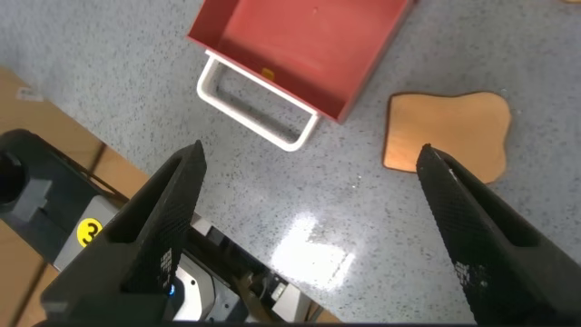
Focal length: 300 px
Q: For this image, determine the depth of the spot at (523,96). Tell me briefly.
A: That's 30.3 cm.
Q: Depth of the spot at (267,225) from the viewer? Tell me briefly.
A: Depth: 37.5 cm.
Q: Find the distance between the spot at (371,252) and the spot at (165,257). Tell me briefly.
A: Best guess: 30.1 cm.
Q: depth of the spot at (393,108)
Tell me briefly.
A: Maybe 31.5 cm.
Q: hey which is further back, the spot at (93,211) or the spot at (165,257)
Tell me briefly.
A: The spot at (93,211), it's more distant.
